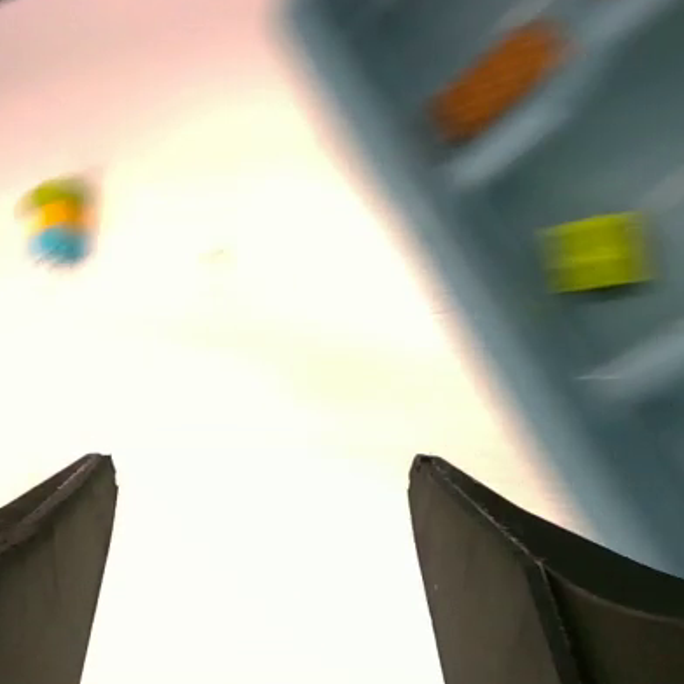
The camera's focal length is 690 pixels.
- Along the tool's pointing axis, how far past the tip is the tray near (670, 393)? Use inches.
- 3.7 inches
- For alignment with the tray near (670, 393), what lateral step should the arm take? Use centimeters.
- 16.6 centimeters right
